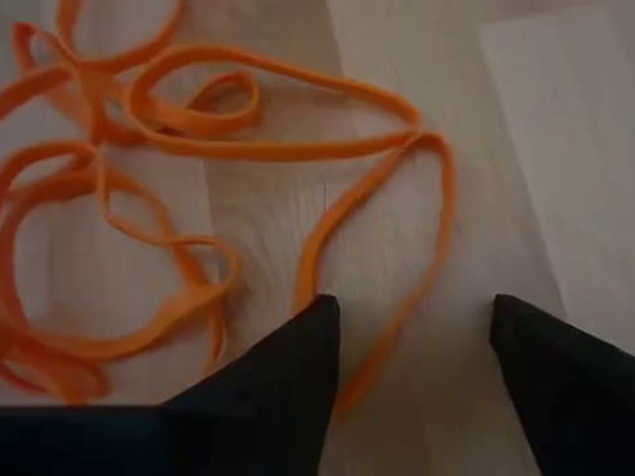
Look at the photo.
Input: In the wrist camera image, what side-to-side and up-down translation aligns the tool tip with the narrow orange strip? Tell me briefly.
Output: 9.6 centimeters to the left and 1.0 centimeters down, roughly.
